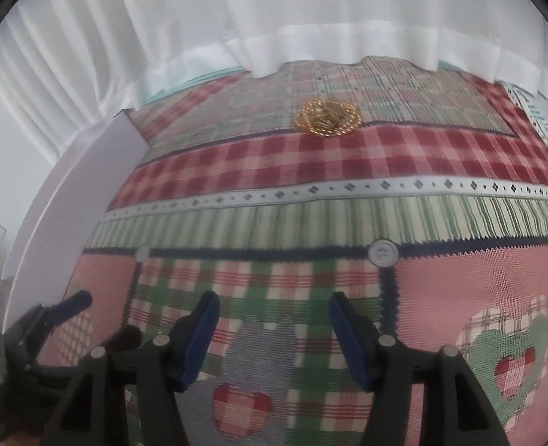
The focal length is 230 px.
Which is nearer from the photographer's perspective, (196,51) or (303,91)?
(303,91)

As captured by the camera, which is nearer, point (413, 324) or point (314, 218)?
point (413, 324)

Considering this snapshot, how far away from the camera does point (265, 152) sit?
0.253 meters

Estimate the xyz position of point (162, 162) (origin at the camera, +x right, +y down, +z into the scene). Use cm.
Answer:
(-16.9, -9.4, 31.4)

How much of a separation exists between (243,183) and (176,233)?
8.9 cm

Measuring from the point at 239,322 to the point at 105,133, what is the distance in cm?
34.4

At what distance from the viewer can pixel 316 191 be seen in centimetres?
20.2

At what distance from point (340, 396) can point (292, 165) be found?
0.685 feet

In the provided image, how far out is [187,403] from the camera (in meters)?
0.129

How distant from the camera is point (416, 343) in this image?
11.4cm

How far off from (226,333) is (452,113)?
14.47 inches

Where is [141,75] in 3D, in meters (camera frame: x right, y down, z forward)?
(-0.382, -0.433, 0.481)

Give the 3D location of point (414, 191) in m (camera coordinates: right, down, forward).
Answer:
(0.123, -0.029, 0.173)

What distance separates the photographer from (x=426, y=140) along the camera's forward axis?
200 mm

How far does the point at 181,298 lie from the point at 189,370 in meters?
0.128

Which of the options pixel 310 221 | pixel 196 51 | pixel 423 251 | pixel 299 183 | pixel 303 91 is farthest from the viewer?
pixel 196 51

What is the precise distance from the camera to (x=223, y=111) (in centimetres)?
34.5

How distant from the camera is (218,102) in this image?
376 mm

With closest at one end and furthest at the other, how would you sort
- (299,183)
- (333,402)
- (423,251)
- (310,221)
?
(333,402)
(423,251)
(310,221)
(299,183)

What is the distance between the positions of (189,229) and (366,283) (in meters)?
0.172

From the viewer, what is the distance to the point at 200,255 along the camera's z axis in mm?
202

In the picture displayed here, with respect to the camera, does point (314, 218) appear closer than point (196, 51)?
Yes

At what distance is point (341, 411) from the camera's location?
0.105 meters
